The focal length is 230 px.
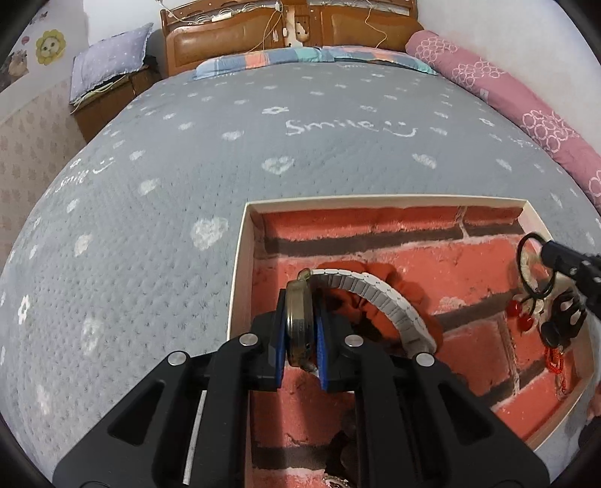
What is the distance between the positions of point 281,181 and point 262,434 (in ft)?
0.780

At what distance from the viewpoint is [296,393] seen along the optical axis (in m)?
0.120

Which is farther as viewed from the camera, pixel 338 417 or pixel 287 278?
pixel 287 278

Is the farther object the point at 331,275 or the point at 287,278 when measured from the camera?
the point at 287,278

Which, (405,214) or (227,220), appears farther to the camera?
(227,220)

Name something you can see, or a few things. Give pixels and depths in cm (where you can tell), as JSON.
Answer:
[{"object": "white link band", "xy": [379, 296]}, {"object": "watch", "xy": [296, 322], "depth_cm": 8.8}, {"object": "shallow cream tray", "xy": [240, 262], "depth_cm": 14.9}, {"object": "pink bolster", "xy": [506, 98]}, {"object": "grey bedspread", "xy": [187, 187], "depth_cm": 26.0}]

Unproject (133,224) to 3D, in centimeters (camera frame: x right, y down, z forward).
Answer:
(-19.7, -1.7, 22.2)

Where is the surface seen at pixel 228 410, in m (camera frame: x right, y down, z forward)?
(-0.018, 0.043, 0.044)

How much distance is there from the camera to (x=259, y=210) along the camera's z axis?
7.18 inches

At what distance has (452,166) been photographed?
27.6cm

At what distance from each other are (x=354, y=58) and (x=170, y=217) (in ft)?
3.870

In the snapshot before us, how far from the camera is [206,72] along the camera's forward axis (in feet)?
2.682

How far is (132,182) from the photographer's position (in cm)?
28.2

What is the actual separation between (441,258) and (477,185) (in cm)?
17.1

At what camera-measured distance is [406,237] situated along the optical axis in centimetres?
19.3

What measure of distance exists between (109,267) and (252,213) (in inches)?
6.79

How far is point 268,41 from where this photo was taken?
101.2cm

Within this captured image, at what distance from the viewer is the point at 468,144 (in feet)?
1.086
